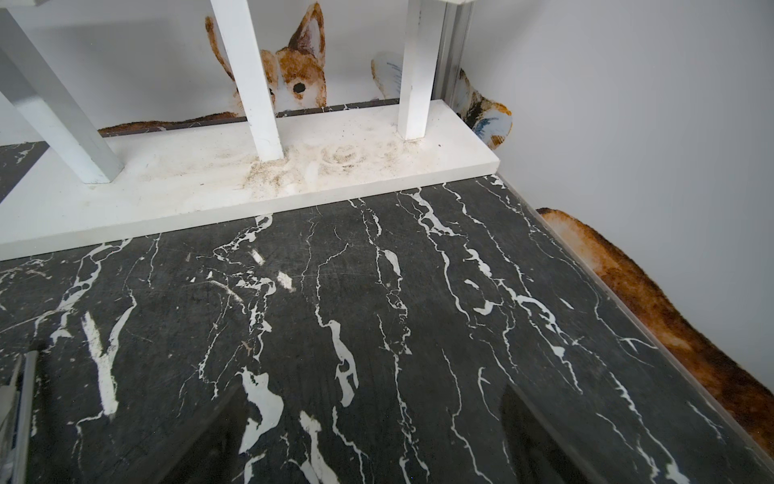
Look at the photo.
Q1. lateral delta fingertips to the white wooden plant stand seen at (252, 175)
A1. Roughly 12.4 cm left.

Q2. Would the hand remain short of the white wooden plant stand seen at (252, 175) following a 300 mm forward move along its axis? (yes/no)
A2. No

